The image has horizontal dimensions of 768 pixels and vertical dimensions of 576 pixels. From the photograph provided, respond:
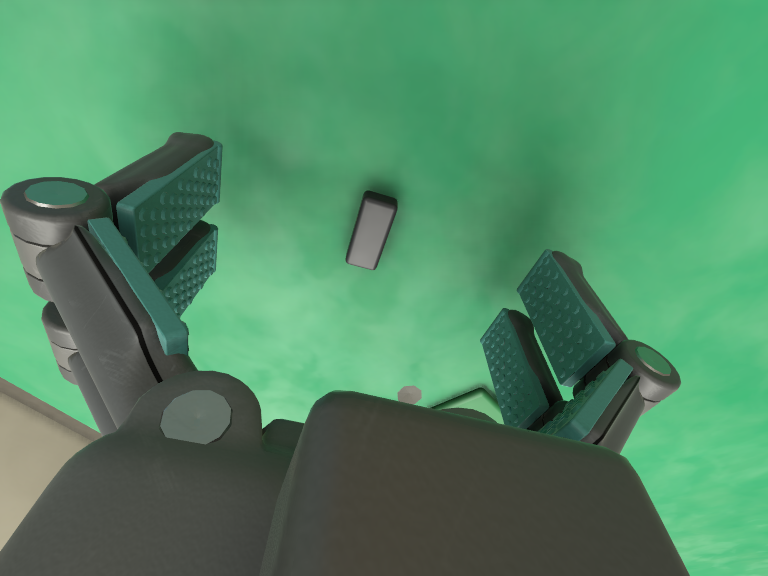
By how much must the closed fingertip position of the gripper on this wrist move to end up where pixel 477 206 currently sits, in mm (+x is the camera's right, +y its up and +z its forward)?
(41, 22, 10)

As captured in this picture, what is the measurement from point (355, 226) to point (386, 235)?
13 millimetres

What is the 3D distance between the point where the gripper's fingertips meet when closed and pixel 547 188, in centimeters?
7.2

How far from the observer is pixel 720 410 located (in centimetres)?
22.7

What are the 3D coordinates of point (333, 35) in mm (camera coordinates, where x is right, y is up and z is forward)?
(-15, 78, 112)

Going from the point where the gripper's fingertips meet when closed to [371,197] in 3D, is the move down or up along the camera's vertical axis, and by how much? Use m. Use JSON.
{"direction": "up", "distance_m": 0.023}

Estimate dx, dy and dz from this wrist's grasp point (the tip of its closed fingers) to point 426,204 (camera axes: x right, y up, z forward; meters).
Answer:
(0.020, 0.023, 0.010)

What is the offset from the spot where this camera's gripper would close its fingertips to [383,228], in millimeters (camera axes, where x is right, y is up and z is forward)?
(3, 12, 7)

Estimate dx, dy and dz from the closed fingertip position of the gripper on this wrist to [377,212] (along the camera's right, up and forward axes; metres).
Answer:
(0.001, 0.018, 0.003)

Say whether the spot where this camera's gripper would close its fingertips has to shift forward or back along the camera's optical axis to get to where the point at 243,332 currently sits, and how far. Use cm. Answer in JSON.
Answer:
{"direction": "forward", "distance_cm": 5.8}

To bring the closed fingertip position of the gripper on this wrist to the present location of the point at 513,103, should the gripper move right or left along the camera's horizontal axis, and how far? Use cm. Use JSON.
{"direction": "right", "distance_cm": 4.7}

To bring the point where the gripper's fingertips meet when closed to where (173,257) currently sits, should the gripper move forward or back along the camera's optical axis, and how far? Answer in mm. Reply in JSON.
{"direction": "back", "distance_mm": 27}

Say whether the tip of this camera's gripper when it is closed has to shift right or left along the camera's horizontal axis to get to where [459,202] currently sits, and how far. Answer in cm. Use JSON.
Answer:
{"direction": "right", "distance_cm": 3.3}

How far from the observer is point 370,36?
11.2cm

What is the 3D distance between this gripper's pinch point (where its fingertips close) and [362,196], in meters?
0.03

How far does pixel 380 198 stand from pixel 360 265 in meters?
0.03

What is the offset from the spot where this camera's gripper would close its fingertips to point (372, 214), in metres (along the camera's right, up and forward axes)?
(-0.001, 0.017, 0.003)

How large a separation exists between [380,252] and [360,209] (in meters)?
0.02

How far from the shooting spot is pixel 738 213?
0.14 meters

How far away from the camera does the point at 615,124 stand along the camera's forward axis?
0.12m
